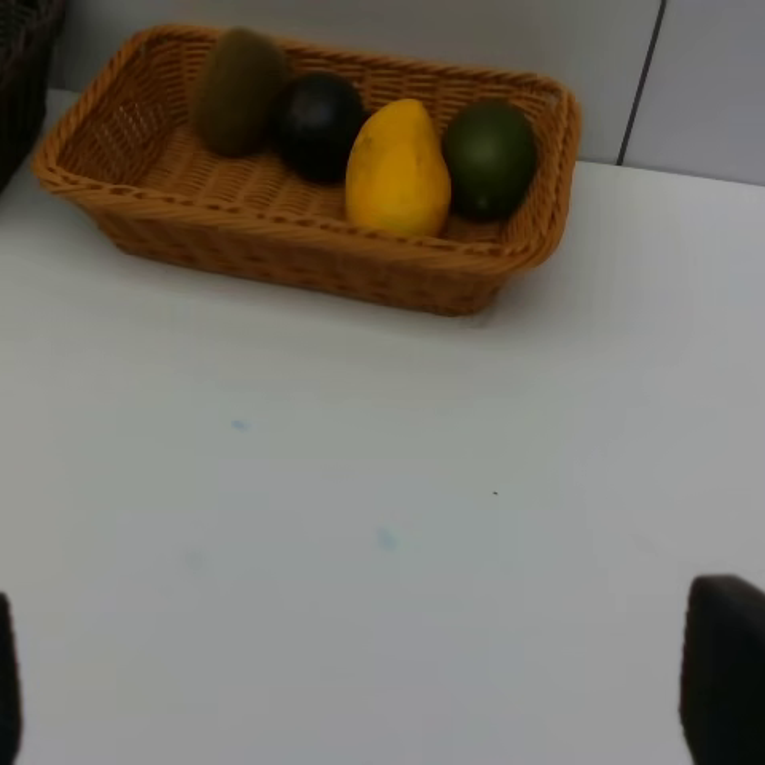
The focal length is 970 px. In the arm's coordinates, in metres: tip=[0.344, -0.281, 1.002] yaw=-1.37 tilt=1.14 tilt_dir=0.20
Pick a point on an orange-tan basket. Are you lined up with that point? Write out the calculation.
Orange-tan basket: at (172, 203)
Spot straight below the gripper: below the image
Gap right in the image ≈ -0.071 m
Gap up in the image ≈ 0.381 m
Image right, in the arm's axes = (cos(yaw), sin(yaw)) = (cos(-1.37), sin(-1.37)) = (0.199, -0.980)
Image up, in the arm's axes = (-sin(yaw), cos(yaw)) = (0.980, 0.199)
Move = gap right · image right + gap up · image up = -0.071 · (0.199, -0.980) + 0.381 · (0.980, 0.199) = (0.359, 0.145) m
Goal = tip + move = (0.344, -0.281) + (0.359, 0.145) = (0.703, -0.136) m
Distance to move = √(0.359² + 0.145²) = 0.387 m
Lined up (within 0.02 m)? 0.387 ≥ 0.02, so no
